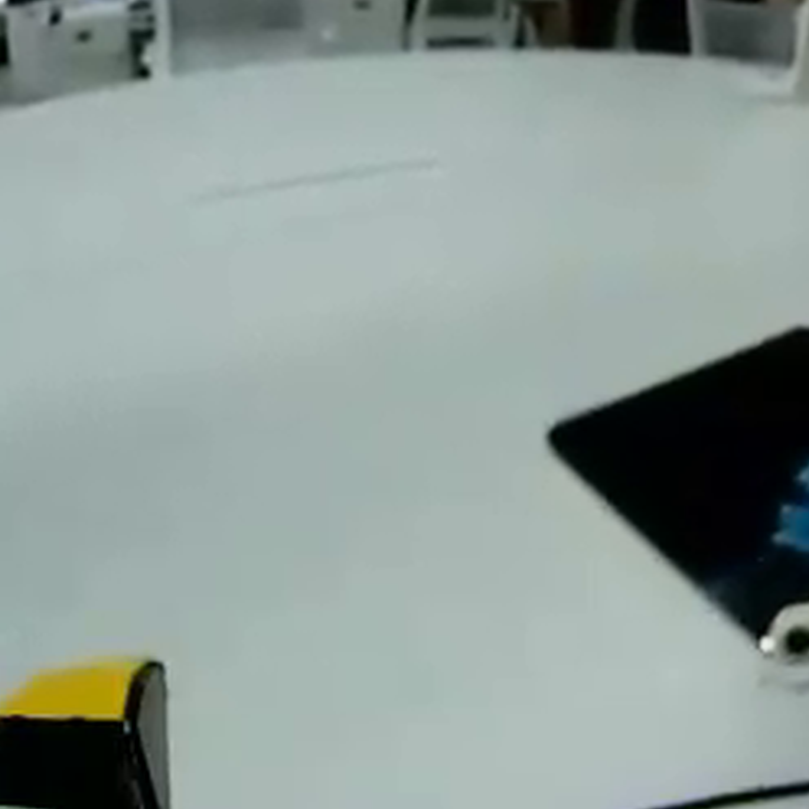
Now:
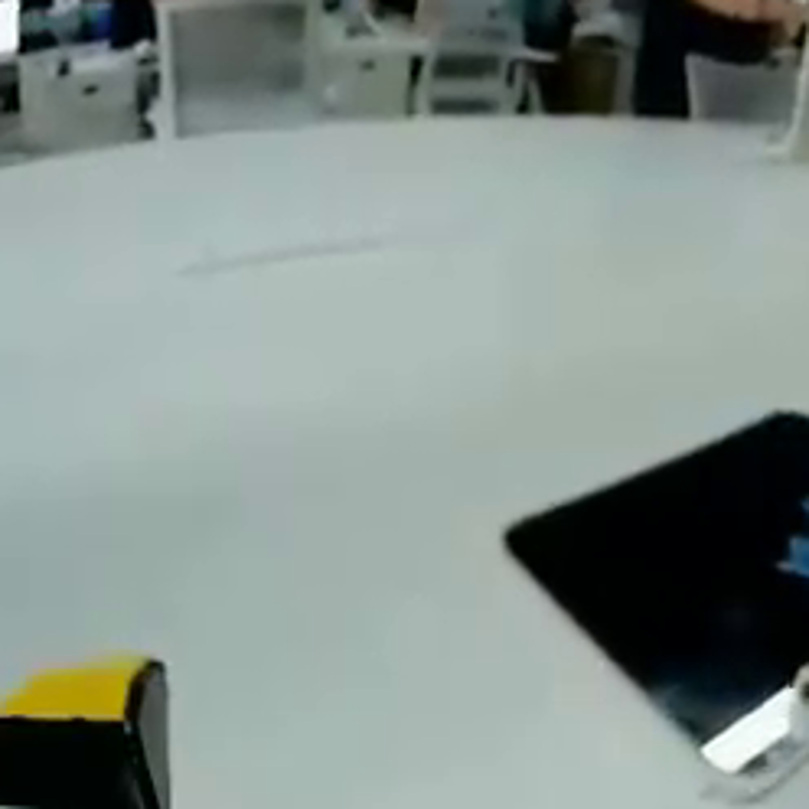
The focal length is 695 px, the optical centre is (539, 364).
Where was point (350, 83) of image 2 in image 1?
[346, 22]
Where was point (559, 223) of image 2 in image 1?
[569, 149]
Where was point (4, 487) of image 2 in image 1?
[27, 410]
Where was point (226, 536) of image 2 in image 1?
[263, 444]
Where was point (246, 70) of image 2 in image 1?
[241, 11]
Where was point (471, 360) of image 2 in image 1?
[495, 274]
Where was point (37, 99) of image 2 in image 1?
[27, 50]
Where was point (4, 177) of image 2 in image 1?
[1, 122]
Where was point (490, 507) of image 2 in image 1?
[526, 412]
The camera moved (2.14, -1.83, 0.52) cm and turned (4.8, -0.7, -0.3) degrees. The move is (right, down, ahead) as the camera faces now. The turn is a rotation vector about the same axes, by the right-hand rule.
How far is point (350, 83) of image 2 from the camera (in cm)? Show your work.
Same point in image 1: (346, 22)
Lens distortion: too large to triangulate
Depth ~ 278.1 cm
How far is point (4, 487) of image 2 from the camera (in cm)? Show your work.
Same point in image 1: (27, 410)
Lens distortion: too large to triangulate
Depth ~ 28.3 cm
